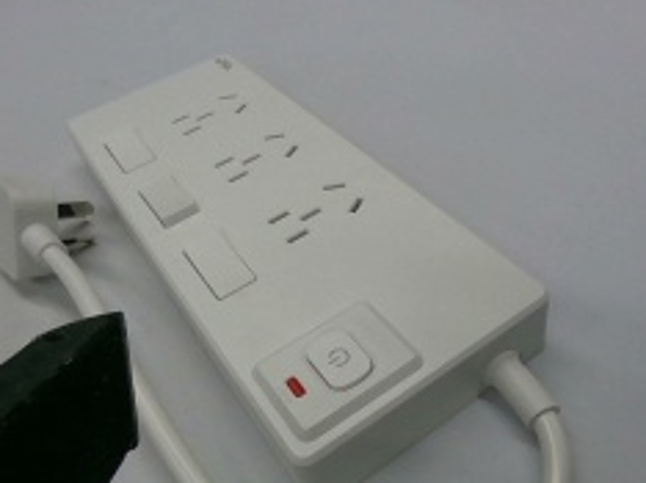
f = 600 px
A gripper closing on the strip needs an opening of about 8 centimeters.
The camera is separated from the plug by 21 centimeters.
